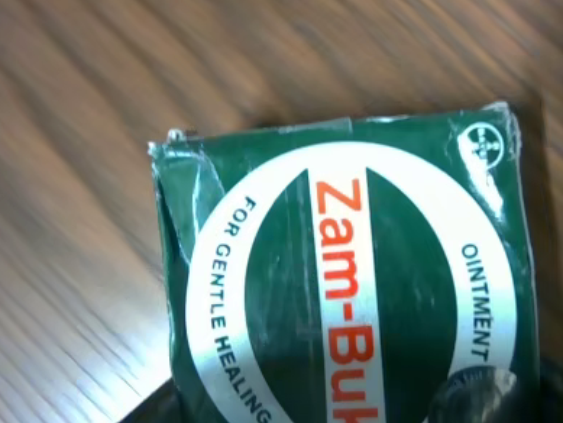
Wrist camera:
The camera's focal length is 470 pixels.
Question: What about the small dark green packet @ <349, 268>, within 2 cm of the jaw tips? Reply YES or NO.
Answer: NO

